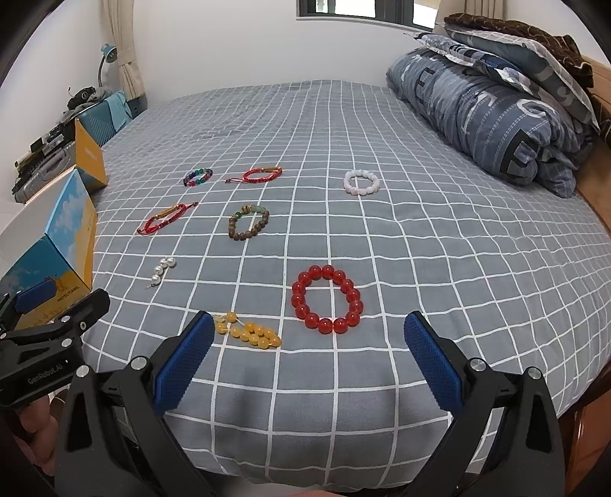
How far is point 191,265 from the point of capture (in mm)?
252

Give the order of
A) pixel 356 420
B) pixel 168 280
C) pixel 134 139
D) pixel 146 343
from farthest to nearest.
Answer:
pixel 134 139, pixel 168 280, pixel 146 343, pixel 356 420

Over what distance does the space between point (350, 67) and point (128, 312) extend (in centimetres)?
127.6

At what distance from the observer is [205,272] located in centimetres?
24.6

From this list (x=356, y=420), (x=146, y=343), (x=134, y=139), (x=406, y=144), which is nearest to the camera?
(x=356, y=420)

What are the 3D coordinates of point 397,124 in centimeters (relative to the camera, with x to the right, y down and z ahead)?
(29.5, -42.9, 68.9)

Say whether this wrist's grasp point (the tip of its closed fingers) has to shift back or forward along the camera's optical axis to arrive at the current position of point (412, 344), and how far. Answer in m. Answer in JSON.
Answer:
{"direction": "back", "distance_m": 0.028}

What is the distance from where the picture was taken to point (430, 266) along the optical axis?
9.91 inches

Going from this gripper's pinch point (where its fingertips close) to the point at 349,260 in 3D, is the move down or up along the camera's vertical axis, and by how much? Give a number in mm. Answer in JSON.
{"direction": "up", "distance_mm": 24}

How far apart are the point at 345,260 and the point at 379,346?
4.11 inches

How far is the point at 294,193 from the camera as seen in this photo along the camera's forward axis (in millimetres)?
352

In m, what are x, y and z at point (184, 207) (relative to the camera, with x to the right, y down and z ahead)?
(-0.198, -0.066, 0.324)

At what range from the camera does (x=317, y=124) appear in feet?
2.15

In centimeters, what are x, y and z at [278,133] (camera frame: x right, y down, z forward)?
(-9.1, -32.1, 59.7)

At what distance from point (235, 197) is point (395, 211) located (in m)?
0.24

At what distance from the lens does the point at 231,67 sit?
2.977ft

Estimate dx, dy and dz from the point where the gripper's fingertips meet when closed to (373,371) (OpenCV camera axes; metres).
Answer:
(0.049, 0.063, 0.040)

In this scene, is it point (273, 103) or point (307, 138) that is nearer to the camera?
point (307, 138)

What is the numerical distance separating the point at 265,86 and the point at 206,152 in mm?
727

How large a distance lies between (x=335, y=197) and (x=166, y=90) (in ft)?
4.50

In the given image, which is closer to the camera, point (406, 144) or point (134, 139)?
point (406, 144)

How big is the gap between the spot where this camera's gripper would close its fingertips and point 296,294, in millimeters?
99

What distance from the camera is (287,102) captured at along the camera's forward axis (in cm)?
82.8

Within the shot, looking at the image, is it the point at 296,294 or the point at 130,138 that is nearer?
the point at 296,294

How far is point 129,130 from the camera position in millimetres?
788

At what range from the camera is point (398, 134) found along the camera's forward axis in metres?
0.61

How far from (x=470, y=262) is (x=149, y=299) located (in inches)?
15.24
